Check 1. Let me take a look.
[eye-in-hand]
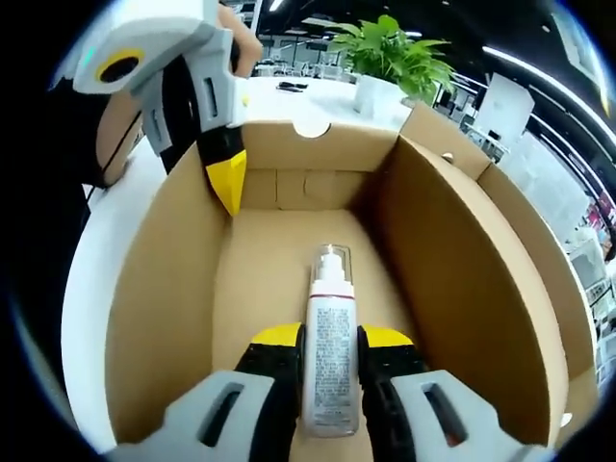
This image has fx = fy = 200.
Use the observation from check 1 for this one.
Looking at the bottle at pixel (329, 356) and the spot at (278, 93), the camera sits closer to the bottle at pixel (329, 356).
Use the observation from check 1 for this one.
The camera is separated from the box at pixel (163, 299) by 6.5 cm.
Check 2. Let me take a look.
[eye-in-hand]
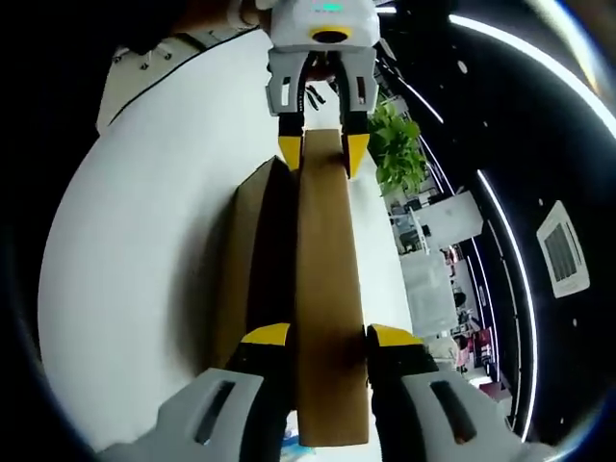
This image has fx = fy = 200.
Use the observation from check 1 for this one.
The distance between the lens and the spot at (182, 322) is 7.7 cm.
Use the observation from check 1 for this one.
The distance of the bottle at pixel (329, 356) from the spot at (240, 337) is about 6.2 cm.
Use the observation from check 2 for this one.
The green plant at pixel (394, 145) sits 60.3 cm from the camera.
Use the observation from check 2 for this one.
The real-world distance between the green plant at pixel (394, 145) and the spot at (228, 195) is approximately 55.8 cm.
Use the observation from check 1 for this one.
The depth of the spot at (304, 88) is 74.1 cm.
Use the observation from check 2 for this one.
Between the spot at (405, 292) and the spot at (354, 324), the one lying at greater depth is the spot at (405, 292).
